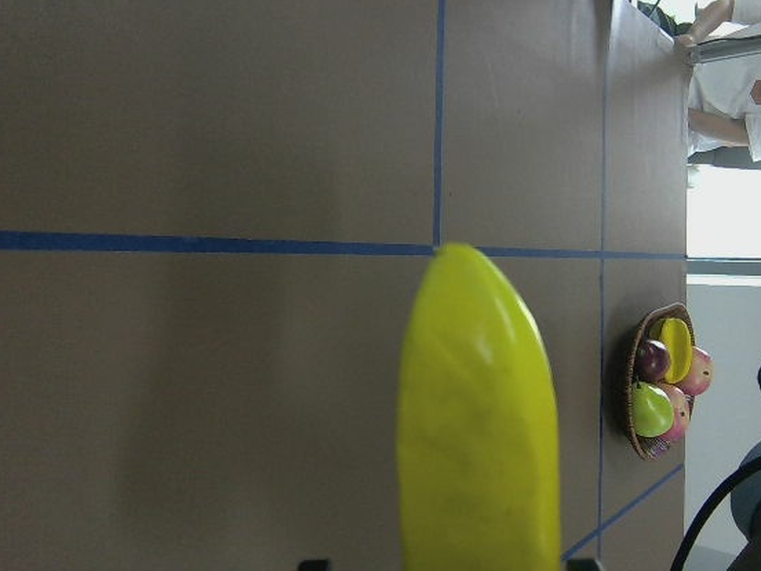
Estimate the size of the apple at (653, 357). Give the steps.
True span ≈ 6.0 cm
Endpoints: (653, 339), (653, 381)
Apparent span = 381 - 339 = 42 px
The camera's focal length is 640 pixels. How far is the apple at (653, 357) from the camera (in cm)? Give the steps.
Depth = focal length · true span / apparent span = 640 · 6.0 / 42 = 91.4 cm
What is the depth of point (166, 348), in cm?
40.9
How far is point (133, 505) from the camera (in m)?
0.392
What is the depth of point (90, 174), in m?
0.372
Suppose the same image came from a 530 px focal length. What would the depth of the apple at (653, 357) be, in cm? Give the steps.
Depth = focal length · true span / apparent span = 530 · 6.0 / 42 = 75.7 cm
